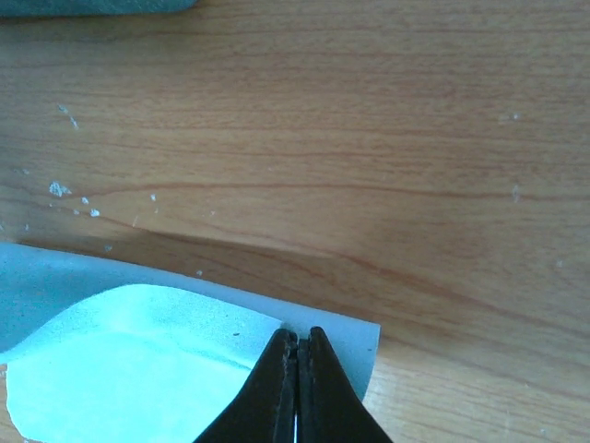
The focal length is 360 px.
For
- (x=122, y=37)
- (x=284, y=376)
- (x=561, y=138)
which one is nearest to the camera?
(x=284, y=376)

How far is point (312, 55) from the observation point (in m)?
0.10

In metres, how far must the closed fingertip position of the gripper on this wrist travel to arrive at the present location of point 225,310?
0.02

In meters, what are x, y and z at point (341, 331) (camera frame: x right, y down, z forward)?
(0.013, 0.030, 0.098)

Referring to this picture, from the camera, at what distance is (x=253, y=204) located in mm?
110

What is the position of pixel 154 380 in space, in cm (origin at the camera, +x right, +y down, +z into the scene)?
(-4.7, 5.4, 12.0)

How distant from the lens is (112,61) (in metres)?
0.12

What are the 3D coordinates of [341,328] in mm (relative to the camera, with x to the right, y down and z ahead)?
(13, 30, 100)

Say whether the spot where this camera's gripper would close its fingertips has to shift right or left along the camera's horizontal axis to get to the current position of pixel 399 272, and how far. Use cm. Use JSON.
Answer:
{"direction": "right", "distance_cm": 2.8}

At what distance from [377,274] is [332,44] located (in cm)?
6.5

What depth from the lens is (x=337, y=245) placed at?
0.346 feet

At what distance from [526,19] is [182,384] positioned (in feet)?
0.47

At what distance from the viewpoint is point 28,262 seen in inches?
4.90

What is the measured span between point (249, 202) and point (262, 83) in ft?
0.12

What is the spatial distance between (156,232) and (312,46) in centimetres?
7.5

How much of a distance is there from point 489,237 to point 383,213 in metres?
0.03

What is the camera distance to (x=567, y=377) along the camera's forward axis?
3.76 inches

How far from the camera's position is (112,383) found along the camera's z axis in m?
0.12

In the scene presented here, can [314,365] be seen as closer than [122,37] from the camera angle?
Yes

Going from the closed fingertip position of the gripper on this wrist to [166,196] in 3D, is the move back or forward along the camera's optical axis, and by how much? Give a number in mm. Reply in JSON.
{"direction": "forward", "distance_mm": 21}

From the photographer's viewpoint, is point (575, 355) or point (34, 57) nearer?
point (575, 355)

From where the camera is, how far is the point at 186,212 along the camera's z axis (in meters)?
0.12

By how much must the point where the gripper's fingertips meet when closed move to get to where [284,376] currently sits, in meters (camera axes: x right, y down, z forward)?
(-0.003, -0.003, -0.027)

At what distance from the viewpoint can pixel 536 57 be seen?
88 millimetres

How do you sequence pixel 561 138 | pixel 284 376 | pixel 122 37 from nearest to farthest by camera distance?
pixel 284 376 → pixel 561 138 → pixel 122 37

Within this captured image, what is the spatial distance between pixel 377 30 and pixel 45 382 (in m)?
0.17
